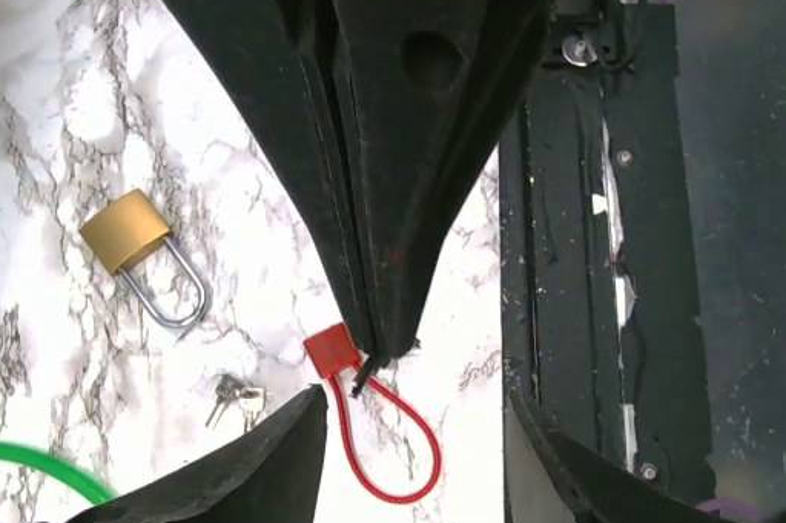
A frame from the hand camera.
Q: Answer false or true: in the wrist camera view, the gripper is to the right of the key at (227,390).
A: True.
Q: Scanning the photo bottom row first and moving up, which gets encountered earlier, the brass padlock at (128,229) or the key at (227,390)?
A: The key.
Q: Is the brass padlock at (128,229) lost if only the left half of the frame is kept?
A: No.
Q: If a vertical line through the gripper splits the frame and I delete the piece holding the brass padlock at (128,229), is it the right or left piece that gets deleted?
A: Left.
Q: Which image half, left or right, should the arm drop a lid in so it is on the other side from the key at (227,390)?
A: Right.
